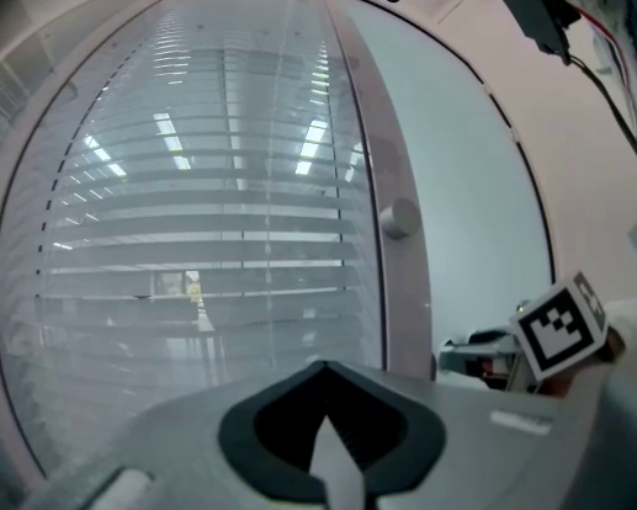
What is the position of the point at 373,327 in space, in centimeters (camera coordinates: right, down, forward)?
(4.4, 5.7, 13.7)

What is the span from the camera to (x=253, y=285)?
0.411 ft

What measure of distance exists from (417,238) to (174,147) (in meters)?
0.23

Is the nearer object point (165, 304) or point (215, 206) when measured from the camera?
point (165, 304)

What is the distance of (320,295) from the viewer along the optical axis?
0.452 feet

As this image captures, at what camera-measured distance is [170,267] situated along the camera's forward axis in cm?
11.0

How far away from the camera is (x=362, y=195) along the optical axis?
0.516 ft

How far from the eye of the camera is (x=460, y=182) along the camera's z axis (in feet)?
0.87

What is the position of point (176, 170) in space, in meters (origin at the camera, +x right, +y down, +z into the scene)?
(-0.113, -0.071, 0.122)

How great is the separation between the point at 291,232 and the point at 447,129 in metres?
0.39

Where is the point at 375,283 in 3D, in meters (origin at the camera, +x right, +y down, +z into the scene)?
(0.045, 0.022, 0.141)

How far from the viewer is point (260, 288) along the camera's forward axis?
0.415ft

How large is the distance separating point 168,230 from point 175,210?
17 millimetres

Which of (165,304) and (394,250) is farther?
(394,250)

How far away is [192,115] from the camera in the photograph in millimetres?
134

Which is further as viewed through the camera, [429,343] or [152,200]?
[429,343]

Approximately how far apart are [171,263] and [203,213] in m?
0.04

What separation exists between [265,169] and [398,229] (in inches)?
4.62

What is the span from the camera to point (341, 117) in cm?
17.5

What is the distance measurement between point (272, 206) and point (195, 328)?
10.7 centimetres

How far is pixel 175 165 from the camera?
0.403 feet
